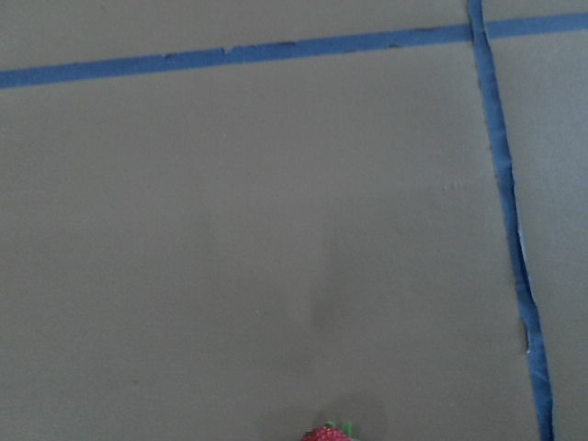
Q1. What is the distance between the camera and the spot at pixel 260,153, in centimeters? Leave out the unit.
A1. 22.1

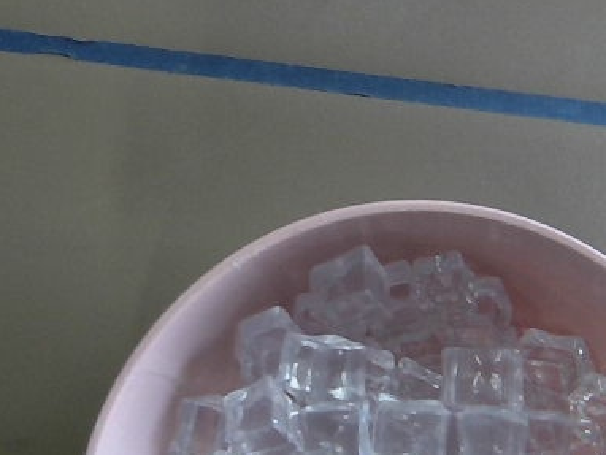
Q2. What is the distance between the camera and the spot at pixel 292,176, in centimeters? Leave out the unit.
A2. 31.8

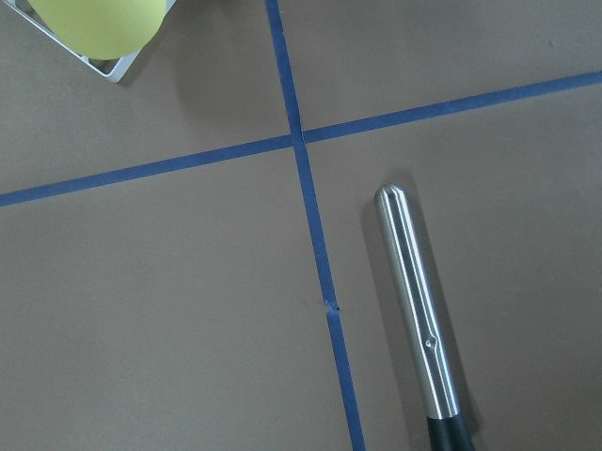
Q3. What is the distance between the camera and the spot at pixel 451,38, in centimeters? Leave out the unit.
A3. 34.2

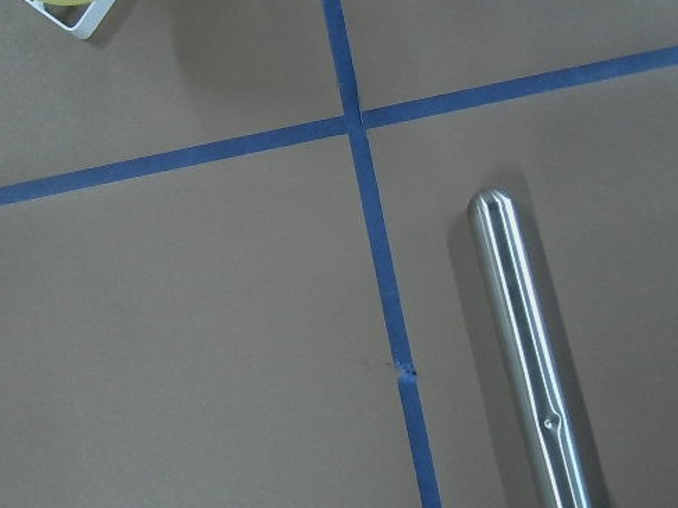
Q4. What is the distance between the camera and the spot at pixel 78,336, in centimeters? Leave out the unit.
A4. 35.9

